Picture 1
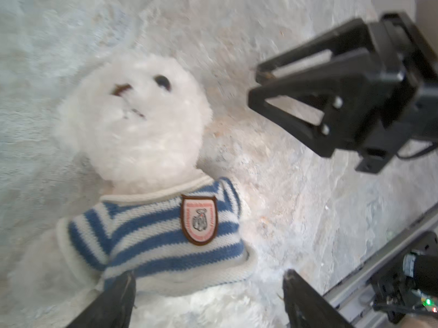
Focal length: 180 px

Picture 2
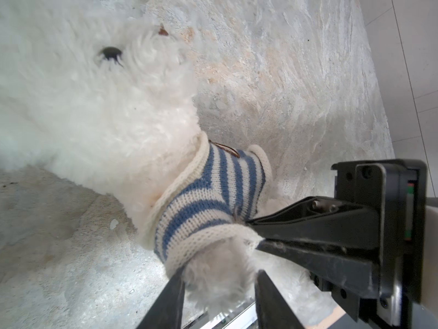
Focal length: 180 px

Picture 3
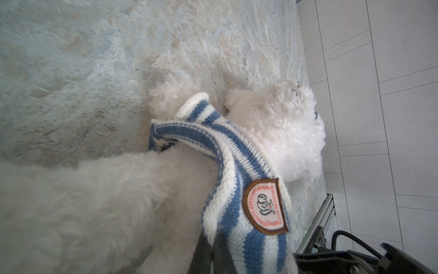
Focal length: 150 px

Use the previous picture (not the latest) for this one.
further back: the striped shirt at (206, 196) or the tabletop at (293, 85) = tabletop
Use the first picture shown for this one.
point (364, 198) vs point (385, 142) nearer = point (385, 142)
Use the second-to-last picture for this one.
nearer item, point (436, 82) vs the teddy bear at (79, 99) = teddy bear at (79, 99)
